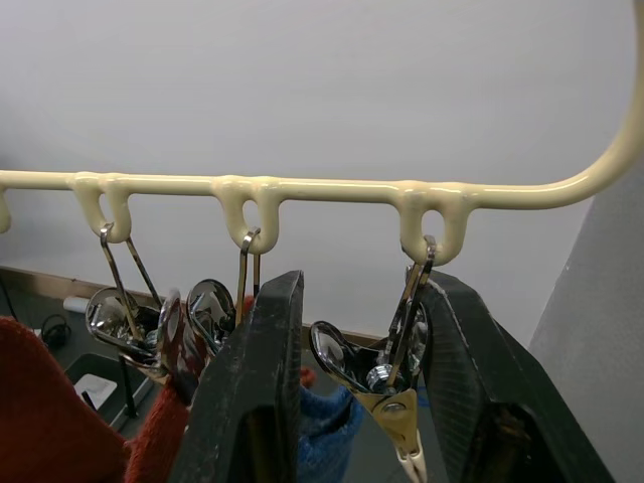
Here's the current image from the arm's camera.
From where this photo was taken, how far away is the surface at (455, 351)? 2.8 inches
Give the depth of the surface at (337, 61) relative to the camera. 29.5 inches
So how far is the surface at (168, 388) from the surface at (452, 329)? 3.4 inches
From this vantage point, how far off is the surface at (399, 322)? 3.9 inches
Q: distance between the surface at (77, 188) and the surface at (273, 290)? 3.0 inches
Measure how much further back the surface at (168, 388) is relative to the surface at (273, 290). 1.3 inches
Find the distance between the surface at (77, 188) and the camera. 4.7 inches
